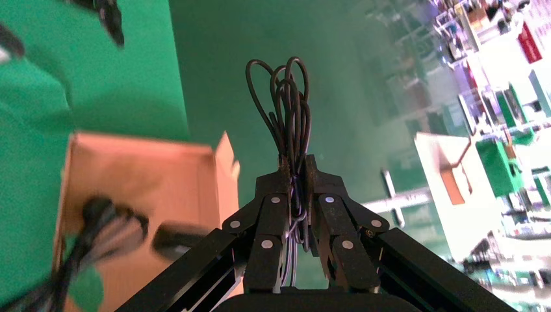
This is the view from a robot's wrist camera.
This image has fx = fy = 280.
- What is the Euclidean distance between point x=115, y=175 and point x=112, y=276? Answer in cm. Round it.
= 12
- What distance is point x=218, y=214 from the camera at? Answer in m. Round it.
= 0.44
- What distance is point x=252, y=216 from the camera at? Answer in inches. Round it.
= 4
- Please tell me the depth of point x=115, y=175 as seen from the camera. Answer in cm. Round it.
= 37
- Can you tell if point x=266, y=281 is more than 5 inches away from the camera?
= No.
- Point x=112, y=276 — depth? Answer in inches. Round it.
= 13
